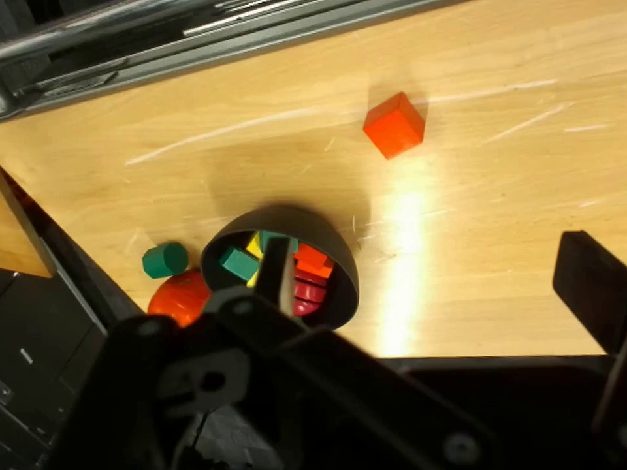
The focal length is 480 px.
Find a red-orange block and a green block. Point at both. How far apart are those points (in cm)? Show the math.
Red-orange block: at (394, 127), depth: about 38.9 cm
Green block: at (165, 259), depth: about 57.4 cm
Difference across the image: about 28.6 cm
Depth difference = 57.4 - 38.9 = 18.5 cm
Total distance = sqrt(difference across the image^2 + depth difference^2) = sqrt(28.6^2 + 18.5^2) = 34.1 cm
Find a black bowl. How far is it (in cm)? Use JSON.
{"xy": [323, 234], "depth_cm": 48.6}
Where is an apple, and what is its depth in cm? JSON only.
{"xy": [179, 295], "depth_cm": 59.2}
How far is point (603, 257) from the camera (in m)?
0.14
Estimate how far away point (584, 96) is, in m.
0.37
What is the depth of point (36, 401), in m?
1.78
